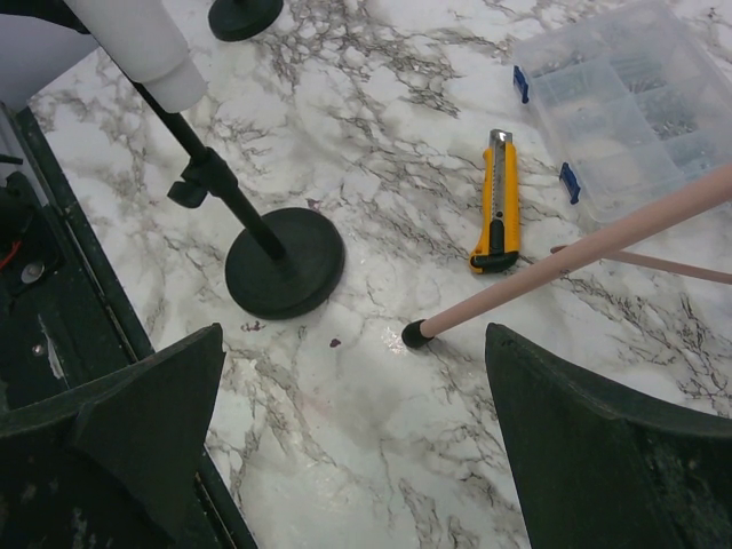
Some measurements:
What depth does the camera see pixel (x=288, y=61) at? 55.8 centimetres
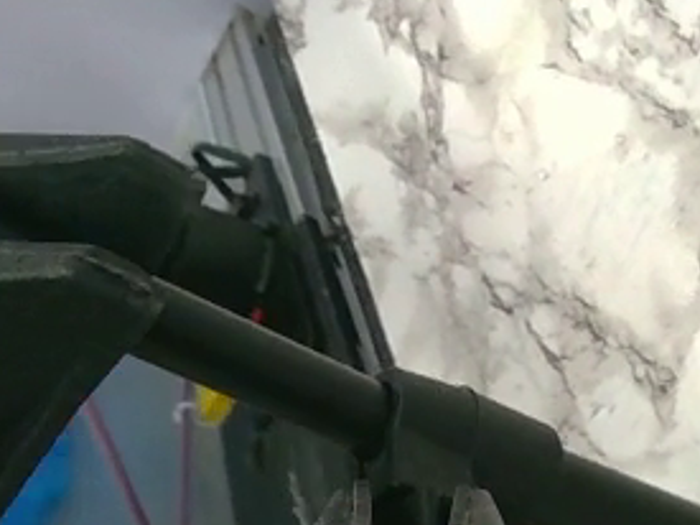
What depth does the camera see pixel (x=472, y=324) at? 42.0 centimetres
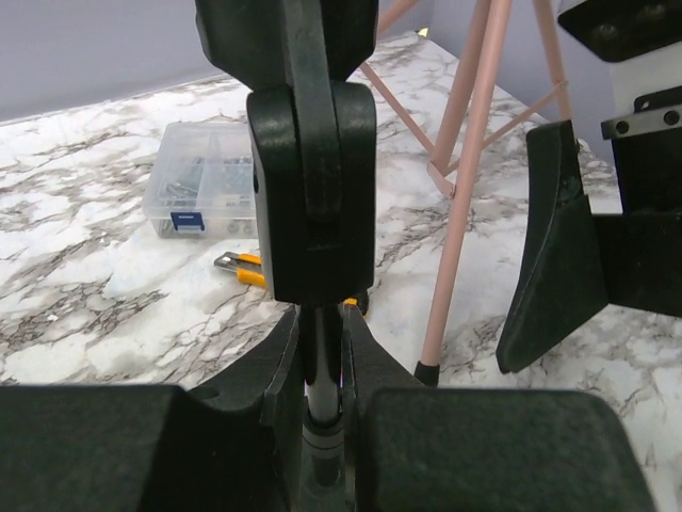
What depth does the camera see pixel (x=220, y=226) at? 40.1 centimetres
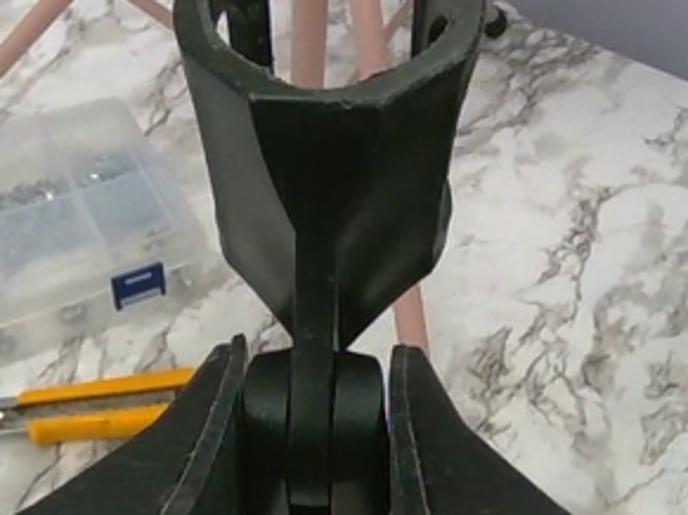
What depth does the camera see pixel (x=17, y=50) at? 53.5 centimetres
